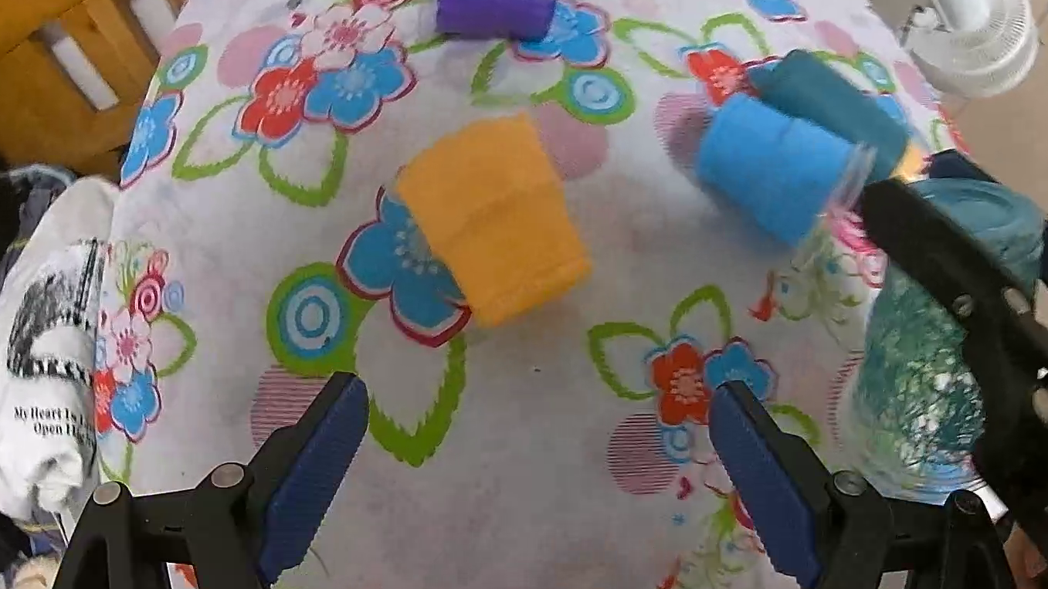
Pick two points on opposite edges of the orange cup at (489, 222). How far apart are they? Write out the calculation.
True span ~ 5.9 cm
Opposite edges: (431, 252), (562, 186)
Span in the image = sqrt((562 - 431)**2 + (252 - 186)**2) = 147 px
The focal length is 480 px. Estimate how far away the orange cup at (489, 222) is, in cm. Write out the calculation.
Depth = focal length * true span / span in the image = 480 * 5.9 / 147 = 19.3 cm
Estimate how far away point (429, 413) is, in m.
0.197
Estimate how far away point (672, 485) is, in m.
0.189
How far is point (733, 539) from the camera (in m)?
0.178
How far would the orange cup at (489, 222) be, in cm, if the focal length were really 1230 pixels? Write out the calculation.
Depth = focal length * true span / span in the image = 1230 * 5.9 / 147 = 49.4 cm
